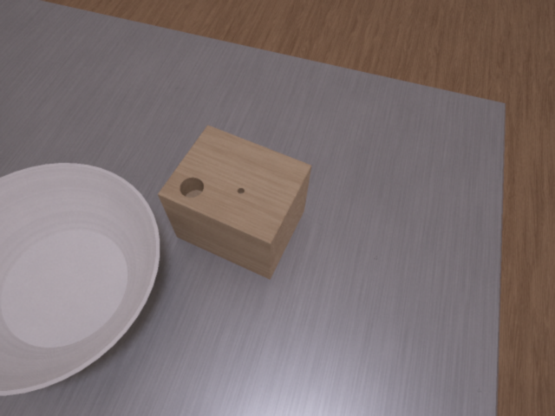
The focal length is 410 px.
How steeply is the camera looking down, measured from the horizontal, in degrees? 61
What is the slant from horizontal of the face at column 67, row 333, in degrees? 0
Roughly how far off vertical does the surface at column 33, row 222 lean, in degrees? 36
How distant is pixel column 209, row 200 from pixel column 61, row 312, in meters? 0.13
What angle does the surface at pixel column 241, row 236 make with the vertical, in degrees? 1
